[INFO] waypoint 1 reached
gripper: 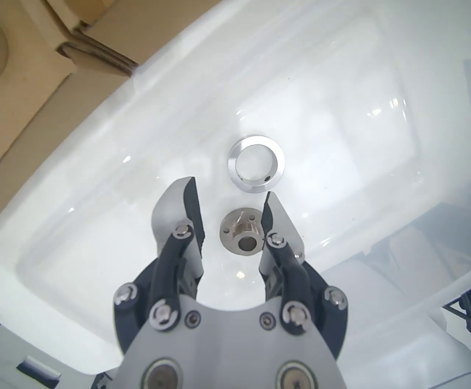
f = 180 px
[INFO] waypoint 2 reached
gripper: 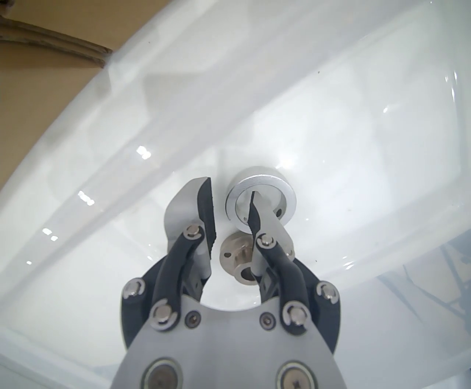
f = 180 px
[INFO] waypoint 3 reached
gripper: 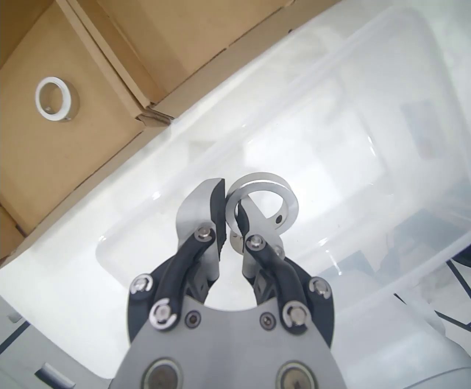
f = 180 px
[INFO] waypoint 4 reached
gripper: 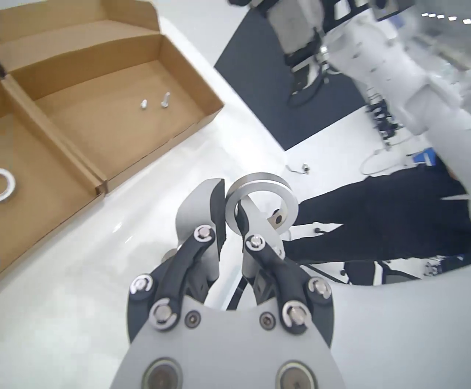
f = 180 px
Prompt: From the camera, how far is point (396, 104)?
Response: 361 mm

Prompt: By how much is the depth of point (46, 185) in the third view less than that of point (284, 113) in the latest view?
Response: 891 mm

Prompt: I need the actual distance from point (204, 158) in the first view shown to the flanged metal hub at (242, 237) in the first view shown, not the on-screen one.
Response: 81 mm

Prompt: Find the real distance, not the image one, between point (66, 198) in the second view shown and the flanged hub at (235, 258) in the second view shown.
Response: 152 mm

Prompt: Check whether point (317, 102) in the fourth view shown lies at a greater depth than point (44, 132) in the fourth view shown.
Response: yes

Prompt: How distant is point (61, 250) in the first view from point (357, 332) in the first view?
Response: 387 mm

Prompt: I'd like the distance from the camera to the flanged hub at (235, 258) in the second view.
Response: 145 mm

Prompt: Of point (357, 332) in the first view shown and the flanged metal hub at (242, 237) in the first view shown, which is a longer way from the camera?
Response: point (357, 332) in the first view shown

